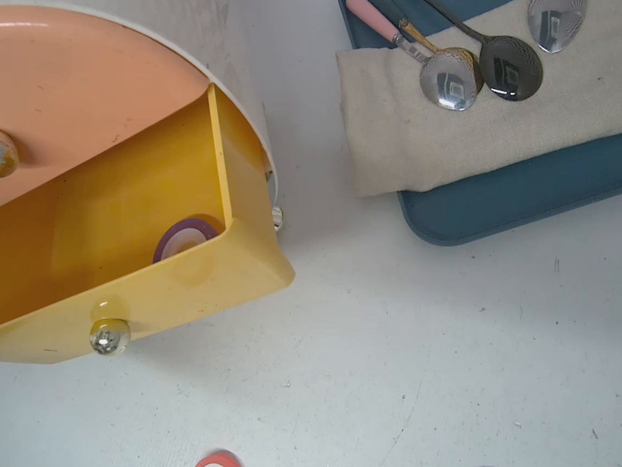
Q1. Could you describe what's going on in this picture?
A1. A small rounded cabinet with colourful drawers stands on a pale, scuffed surface, and its yellow drawer is pulled open with a purple-edged ring inside. Nearby, several spoon-like utensils rest on a folded beige cloth laid over a blue tray. A bit of a reddish object peeks in at the bottom edge.

Q2. I need the actual distance from the open yellow drawer at (196, 284) to pixel (3, 15), not the on-screen one. Use centimetres. No need to be exact.
A2. 13 cm

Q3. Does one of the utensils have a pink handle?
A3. Yes, one does.

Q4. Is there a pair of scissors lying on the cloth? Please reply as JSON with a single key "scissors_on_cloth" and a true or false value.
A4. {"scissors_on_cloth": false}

Q5. What's the z-distance of the open yellow drawer at (196, 284) from the camera in centimetres? No need to be exact.
A5. 19 cm

